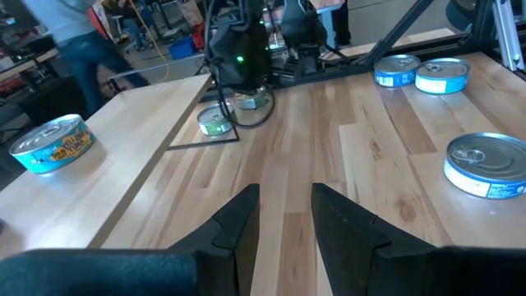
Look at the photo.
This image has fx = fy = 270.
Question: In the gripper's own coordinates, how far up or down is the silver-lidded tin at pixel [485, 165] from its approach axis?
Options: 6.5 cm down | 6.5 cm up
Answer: 6.5 cm down

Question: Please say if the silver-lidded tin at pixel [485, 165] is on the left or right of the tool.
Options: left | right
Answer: right

